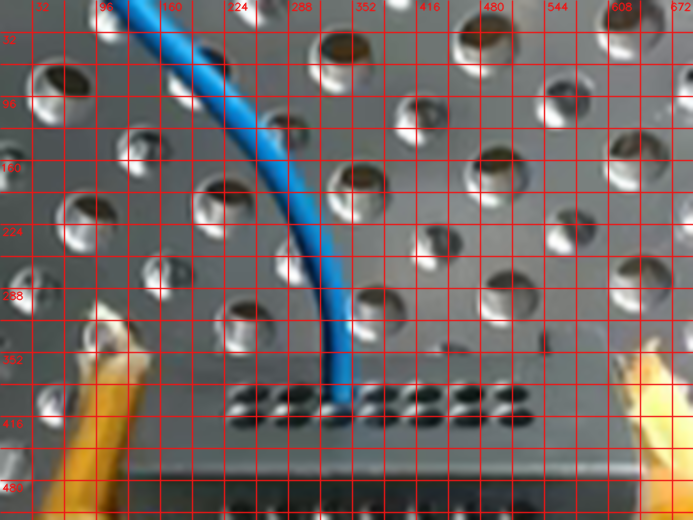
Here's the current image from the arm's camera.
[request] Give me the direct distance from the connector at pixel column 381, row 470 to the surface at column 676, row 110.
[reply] Best guess: 0.106m.
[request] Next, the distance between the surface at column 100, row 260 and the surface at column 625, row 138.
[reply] Straight line: 0.080m.
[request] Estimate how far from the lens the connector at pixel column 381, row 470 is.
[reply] Depth: 0.111m.
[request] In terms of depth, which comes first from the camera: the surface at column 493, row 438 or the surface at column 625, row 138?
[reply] The surface at column 493, row 438, by the look of it.
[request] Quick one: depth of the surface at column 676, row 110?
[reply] It's about 0.200m away.
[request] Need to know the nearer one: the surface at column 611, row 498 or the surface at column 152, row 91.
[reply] The surface at column 611, row 498 is nearer.
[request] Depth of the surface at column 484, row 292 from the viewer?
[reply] Approximately 0.215m.
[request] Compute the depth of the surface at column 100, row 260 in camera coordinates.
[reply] 0.209m from the camera.
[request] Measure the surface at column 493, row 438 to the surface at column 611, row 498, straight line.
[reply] My estimate is 0.010m.
